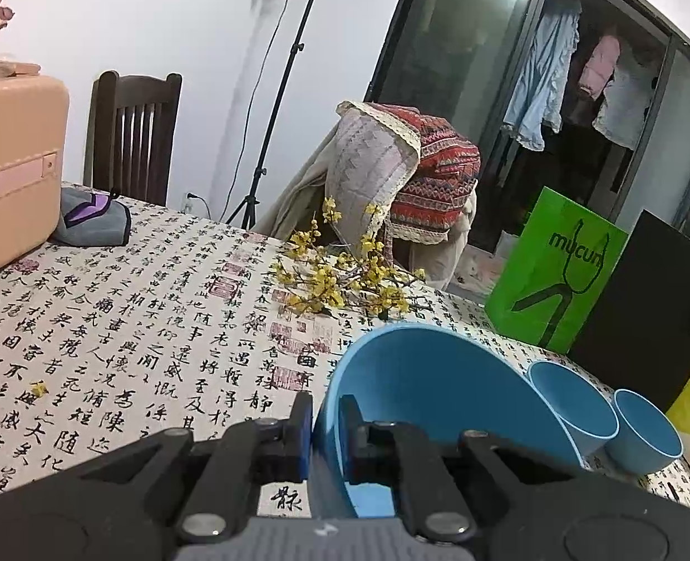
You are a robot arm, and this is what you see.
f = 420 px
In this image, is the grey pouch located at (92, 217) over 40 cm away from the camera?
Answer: Yes.
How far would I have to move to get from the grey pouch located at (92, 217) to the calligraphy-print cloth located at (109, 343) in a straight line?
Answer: 29.3 cm.
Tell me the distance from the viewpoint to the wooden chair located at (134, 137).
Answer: 92.7 cm.
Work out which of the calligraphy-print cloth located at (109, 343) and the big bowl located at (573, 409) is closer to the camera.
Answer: The calligraphy-print cloth.
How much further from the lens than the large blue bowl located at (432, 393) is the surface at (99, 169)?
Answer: 57.7 cm.
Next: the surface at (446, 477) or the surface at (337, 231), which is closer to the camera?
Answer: The surface at (446, 477).
